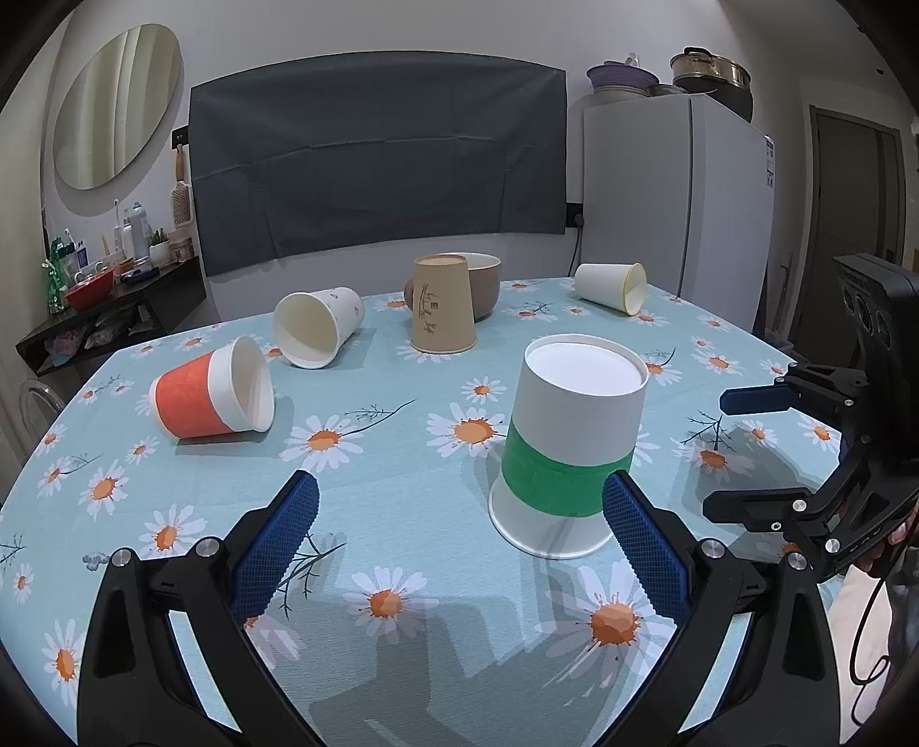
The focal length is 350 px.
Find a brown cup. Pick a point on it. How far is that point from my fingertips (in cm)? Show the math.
Where the fingertips would meet: at (457, 466), depth ≈ 13.1 cm
Brown cup: at (441, 296), depth ≈ 32.2 cm
Ahead = object depth − fingertip depth = 32.2 − 13.1 = 19.1 cm
Right of the fingertips ≈ -1.5 cm
Down from the fingertips ≈ -10.6 cm
Total distance = √(ahead² + right² + down²) = √(19.1² + (-1.5)² + (-10.6)²) = 21.9 cm
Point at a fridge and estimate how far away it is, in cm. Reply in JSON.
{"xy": [678, 174], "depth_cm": 66.5}
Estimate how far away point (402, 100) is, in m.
0.759
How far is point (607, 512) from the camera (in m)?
0.105
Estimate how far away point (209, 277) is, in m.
0.838
